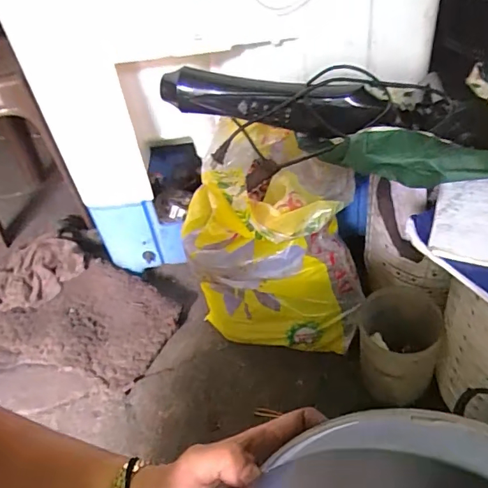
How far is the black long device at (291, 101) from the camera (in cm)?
74.1
